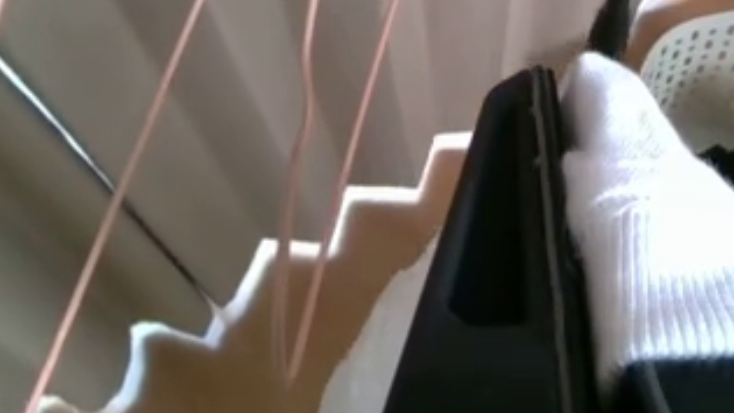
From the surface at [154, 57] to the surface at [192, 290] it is 0.4 metres.
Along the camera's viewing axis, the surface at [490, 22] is 1.2 metres out.
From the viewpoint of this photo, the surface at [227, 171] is 1.2 metres away.
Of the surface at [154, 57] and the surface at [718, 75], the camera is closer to the surface at [154, 57].
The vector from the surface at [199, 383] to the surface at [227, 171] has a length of 0.4 metres.
